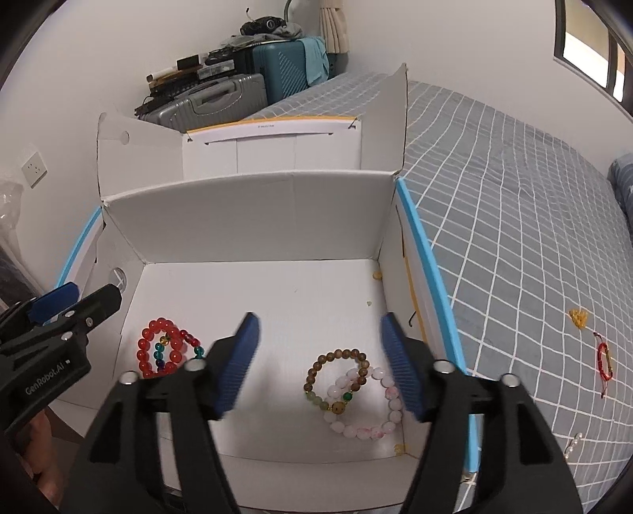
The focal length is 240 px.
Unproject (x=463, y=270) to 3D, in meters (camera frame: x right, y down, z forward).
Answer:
(0.180, 0.016, 0.276)

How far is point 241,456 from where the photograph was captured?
15.3 cm

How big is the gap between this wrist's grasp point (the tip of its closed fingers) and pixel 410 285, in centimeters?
7.9

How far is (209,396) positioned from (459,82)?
1208 millimetres

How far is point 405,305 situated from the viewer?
0.611ft

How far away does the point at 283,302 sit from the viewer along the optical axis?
25.3 cm

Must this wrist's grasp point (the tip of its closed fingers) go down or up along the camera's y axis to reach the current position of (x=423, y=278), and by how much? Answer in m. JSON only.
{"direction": "up", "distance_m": 0.023}

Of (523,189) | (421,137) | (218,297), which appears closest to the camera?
(218,297)

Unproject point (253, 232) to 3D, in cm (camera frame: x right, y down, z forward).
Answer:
(-7.3, -2.7, 24.9)

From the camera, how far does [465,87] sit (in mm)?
721

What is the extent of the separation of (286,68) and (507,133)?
868 millimetres

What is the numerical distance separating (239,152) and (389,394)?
0.429 meters

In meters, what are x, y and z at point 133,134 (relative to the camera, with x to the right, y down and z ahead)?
(-0.270, -0.176, 0.235)

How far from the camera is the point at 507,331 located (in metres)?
0.216

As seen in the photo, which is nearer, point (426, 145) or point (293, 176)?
point (293, 176)

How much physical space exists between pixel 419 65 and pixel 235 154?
3.158 feet

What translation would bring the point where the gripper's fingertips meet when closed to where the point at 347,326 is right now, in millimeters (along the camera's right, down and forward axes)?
(24, 32, 107)

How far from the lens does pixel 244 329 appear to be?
0.096 meters

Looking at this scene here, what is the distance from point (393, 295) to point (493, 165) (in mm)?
539

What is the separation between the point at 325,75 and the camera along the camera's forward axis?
898mm

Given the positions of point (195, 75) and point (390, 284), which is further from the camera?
point (195, 75)

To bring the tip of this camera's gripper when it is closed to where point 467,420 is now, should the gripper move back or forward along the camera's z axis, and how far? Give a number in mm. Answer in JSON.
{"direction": "back", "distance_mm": 83}

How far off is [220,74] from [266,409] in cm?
95.0

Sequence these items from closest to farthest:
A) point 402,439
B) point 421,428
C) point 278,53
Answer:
point 421,428 → point 402,439 → point 278,53

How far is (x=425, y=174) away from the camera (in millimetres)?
433

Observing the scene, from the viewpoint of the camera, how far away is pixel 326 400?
18.9 centimetres

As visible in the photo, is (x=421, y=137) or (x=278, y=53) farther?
(x=278, y=53)
